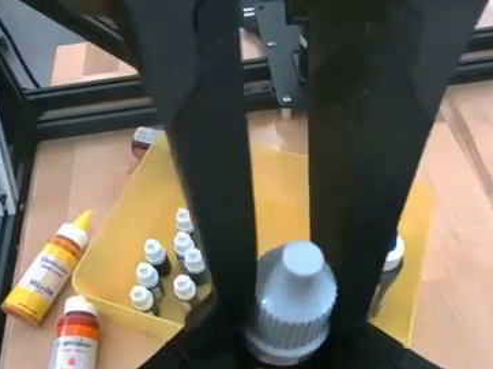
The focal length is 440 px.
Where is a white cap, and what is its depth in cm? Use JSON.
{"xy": [183, 283], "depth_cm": 36.0}
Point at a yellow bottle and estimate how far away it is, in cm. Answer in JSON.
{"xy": [32, 297], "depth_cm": 38.0}
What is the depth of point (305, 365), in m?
0.091
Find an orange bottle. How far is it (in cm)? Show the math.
Pixel: (76, 342)
Edge pixels: (54, 346), (96, 351)
Size in the image = √((96 - 54)² + (351 - 346)²) = 42 px
Actual size ≈ 3.2 cm
Depth = focal length × actual size / size in the image = 440 × 3.2 / 42 = 33.5 cm
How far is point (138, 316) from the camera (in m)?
0.336
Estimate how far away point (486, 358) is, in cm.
34.9
